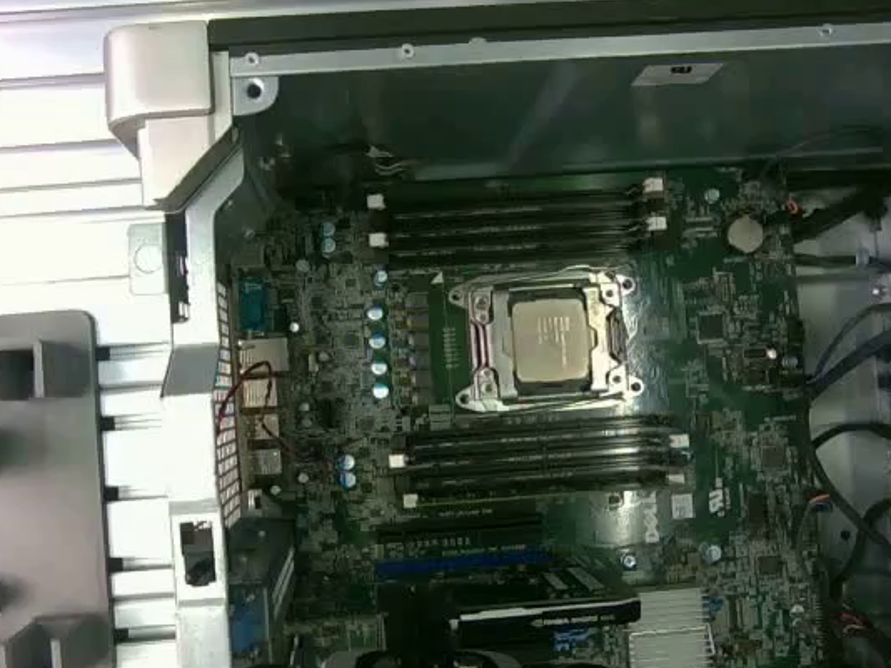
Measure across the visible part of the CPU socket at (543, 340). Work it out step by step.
Real size ≈ 8.5 cm
Opposite edges: (469, 345), (625, 335)
Apparent size = sqrt((625 - 469)^2 + (345 - 335)^2) = 156 px
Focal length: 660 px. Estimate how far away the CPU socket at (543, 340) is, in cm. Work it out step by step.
Depth = focal length * real size / apparent size = 660 * 8.5 / 156 = 36.0 cm
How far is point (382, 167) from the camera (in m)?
0.339
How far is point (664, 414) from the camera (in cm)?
35.8
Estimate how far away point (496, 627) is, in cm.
28.5
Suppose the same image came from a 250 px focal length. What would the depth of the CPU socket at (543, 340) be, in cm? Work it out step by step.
Depth = focal length * real size / apparent size = 250 * 8.5 / 156 = 13.6 cm
